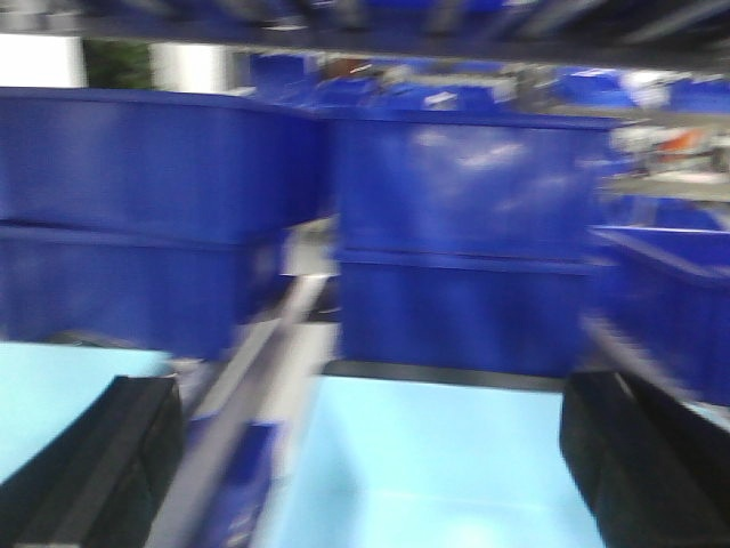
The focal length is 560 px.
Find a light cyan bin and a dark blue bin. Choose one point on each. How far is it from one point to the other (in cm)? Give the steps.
Light cyan bin: pixel (408, 465), depth ≈ 47.2 cm
Dark blue bin: pixel (441, 311), depth ≈ 71.5 cm
Gap in the image plane ≈ 12.1 cm
Depth gap = 71.5 - 47.2 = 24.3 cm
Total distance = sqrt(gap in the image plane^2 + depth gap^2) = sqrt(12.1^2 + 24.3^2) = 27.1 cm
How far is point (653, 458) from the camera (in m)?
0.090
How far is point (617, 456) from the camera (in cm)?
9.4
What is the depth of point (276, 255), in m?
0.856
